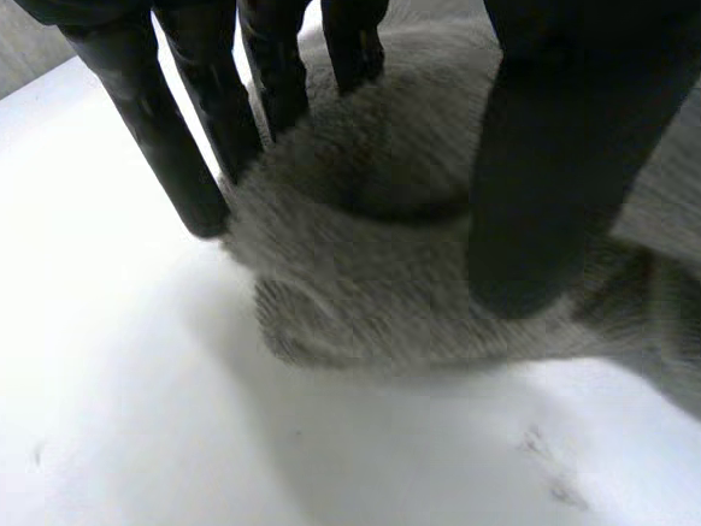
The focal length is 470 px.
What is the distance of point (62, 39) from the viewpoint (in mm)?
570

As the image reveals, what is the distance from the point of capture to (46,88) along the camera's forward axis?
0.53 meters

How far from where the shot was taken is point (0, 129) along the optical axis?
48.5 centimetres

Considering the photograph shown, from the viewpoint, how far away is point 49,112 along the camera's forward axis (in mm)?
478

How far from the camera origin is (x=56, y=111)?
1.562ft

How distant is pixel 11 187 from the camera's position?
15.48 inches

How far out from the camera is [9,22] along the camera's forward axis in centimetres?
53.0

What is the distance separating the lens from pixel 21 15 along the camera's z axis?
534mm

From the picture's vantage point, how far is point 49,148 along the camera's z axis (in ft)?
1.38
